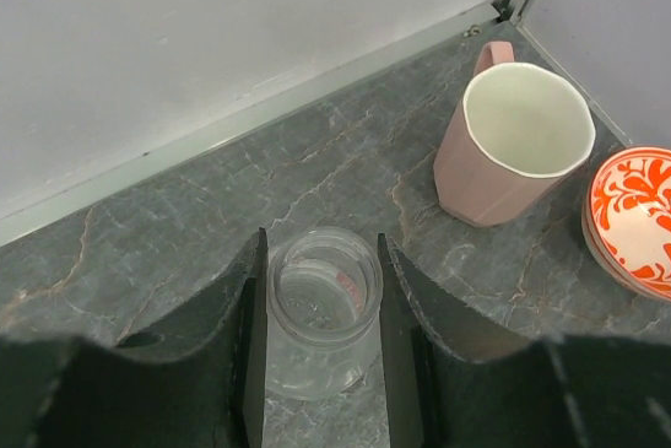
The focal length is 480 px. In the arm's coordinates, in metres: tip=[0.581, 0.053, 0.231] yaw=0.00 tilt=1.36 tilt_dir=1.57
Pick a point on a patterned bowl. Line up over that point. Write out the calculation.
Patterned bowl: at (656, 222)
Where the gripper would land: (320, 353)
Offset right in the picture ≈ 0.261 m
Offset up in the picture ≈ 0.093 m
Picture right, in the arm's axes = (cos(yaw), sin(yaw)) = (cos(0.00), sin(0.00)) = (1.000, 0.000)
Picture up, in the arm's axes = (-sin(yaw), cos(yaw)) = (0.000, 1.000)
Move = offset right × picture right + offset up × picture up = 0.261 × (1.000, 0.000) + 0.093 × (0.000, 1.000) = (0.261, 0.093) m
New position = tip + move = (0.581, 0.053) + (0.261, 0.093) = (0.842, 0.146) m
Distance to move = √(0.261² + 0.093²) = 0.277 m
Lined up already (within 0.02 m)? 0.277 ≥ 0.02, so no
